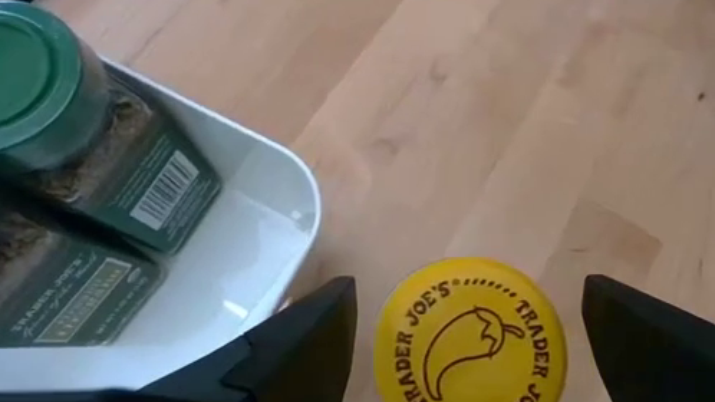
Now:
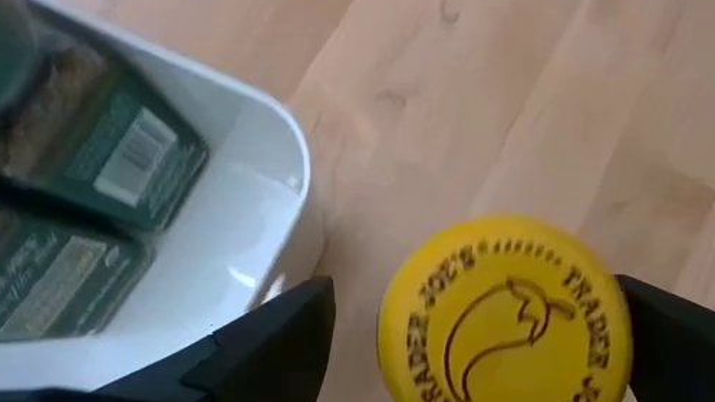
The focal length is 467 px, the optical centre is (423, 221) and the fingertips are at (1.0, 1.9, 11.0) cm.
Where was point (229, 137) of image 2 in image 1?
[238, 173]
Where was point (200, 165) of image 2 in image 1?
[212, 197]
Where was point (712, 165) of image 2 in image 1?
[660, 218]
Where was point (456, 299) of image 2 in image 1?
[435, 321]
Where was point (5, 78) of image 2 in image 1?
[84, 128]
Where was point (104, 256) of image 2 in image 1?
[128, 274]
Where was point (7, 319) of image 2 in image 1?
[47, 325]
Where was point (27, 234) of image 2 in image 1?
[76, 253]
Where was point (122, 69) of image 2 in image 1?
[165, 119]
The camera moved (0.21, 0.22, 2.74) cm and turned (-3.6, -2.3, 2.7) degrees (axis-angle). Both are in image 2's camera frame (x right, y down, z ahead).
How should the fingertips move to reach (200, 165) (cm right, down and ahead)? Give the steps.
In image 1: (212, 197)
Lens distortion: small
Without the rotation = (212, 197) rotated by (3.6, 2.3, -2.7) degrees = (232, 178)
Shift in x = 232 - 200 = 32 px
Pixels from centre = 232 - 423 = -191 px
Depth = (focal length * move right - pixels from centre * move ahead) / shift = (467 * 0.21 - (-191) * 2.74) / 32 = (98.07 - (-523.34)) / 32 = 621.41 / 32 = 19.4 cm
Right of the camera = (x - centre x) * depth / focal length = (200 - 423) * 19.4 / 467 = -9.3 cm
Down from the camera = (y - centre y) * depth / focal length = (165 - 221) * 19.4 / 467 = -2.3 cm
From the fingertips = (right, down, depth) - fingertips = (-9.3, -2.3, 19.4) - (1.0, 1.9, 11.0) = (-10.3, -4.2, 8.4) cm
Between the fingers? no
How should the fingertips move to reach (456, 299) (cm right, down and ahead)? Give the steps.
In image 1: (435, 321)
Lens distortion: small
Without the rotation = (435, 321) rotated by (3.6, 2.3, -2.7) degrees = (458, 290)
Shift in y = 290 - 299 = -9 px, too small to triangulate
Depth by eye ≈ 8.6 cm
Right of the camera = (x - centre x) * depth / focal length = (456 - 423) * 8.6 / 467 = 0.6 cm
Down from the camera = (y - centre y) * depth / focal length = (299 - 221) * 8.6 / 467 = 1.4 cm
From the fingertips = (right, down, depth) - fingertips = (0.6, 1.4, 8.6) - (1.0, 1.9, 11.0) = (-0.4, -0.5, -2.4) cm
Between the fingers? maybe
